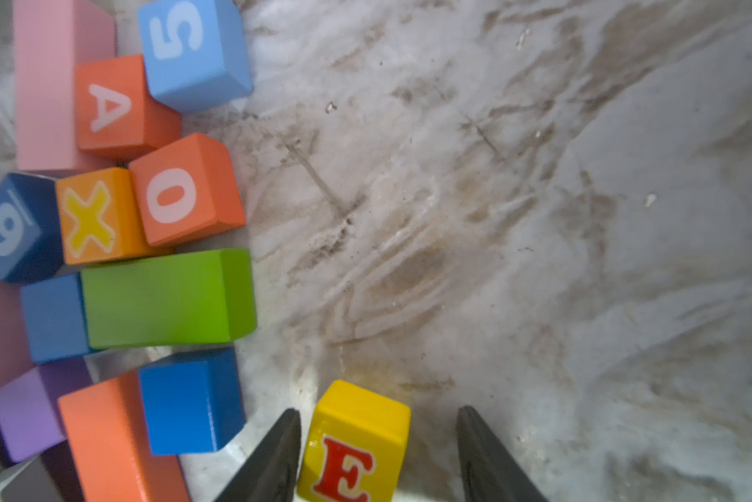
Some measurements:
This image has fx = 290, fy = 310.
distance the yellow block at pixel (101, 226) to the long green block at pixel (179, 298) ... 3.5 cm
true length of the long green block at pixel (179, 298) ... 6.1 cm
